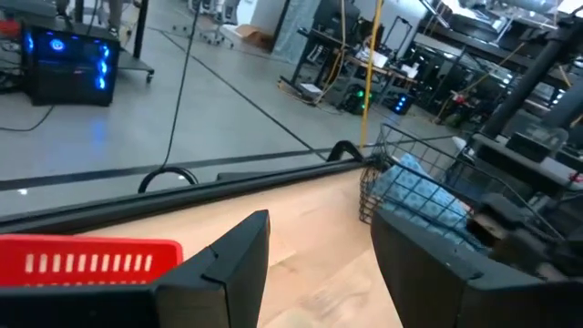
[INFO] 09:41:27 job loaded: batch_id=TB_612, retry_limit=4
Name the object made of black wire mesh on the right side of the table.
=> A wire basket.
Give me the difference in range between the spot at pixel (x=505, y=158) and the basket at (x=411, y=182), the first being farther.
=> The spot at pixel (x=505, y=158) is 43.7 centimetres farther back.
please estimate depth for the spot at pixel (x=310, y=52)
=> Maybe 407.3 centimetres.
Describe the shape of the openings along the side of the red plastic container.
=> They are narrow upright slots with rounded ends.
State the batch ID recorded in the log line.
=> The batch ID is TB_612.
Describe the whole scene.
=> A dark two-fingered gripper is held over a light wooden surface, with a red slotted plastic container on the left and a black wire basket holding light blue fabric on the right. Beyond the surface is a grey-floored room with desks, office chairs, cables and computers with blue lights.
